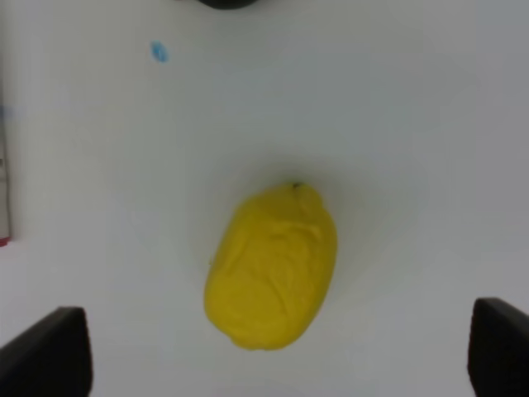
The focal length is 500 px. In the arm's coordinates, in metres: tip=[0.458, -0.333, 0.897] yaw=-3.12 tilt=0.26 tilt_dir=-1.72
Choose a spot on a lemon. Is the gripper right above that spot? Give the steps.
Lemon: pixel (272, 265)
Going straight down, the gripper lands at: (262, 232)
Gap right in the image ≈ 0.005 m
Gap up in the image ≈ -0.014 m
Image right, in the arm's axes = (cos(yaw), sin(yaw)) = (cos(-3.12), sin(-3.12)) = (-1.000, -0.022)
Image up, in the arm's axes = (-sin(yaw), cos(yaw)) = (0.022, -1.000)
Move = gap right × image right + gap up × image up = 0.005 × (-1.000, -0.022) + (-0.014) × (0.022, -1.000) = (-0.005, 0.014) m
Goal = tip + move = (0.458, -0.333) + (-0.005, 0.014) = (0.453, -0.319) m
Length of the move = √((-0.005)² + 0.014²) = 0.015 m
Lined up (within 0.02 m)? 0.015 < 0.02, so yes
